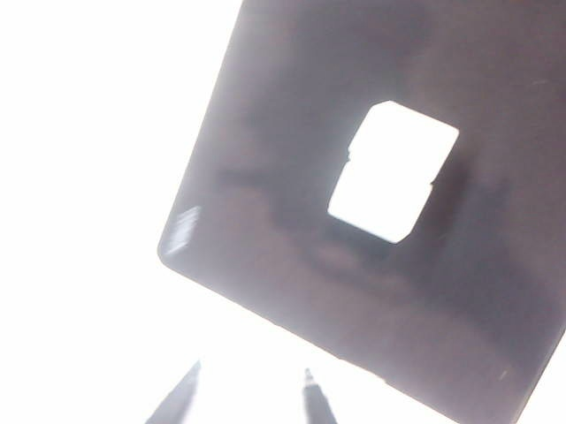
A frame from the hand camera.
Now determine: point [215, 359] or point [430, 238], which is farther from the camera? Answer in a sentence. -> It's point [215, 359].
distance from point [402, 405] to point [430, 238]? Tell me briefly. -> ~0.118 metres
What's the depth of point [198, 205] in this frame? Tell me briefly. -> Somewhere near 0.307 metres.
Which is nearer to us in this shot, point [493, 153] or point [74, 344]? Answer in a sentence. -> Point [493, 153] is nearer the lens.
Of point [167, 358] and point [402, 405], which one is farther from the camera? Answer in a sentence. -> The more distant is point [167, 358].
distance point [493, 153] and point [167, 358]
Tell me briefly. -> Close to 0.285 metres.
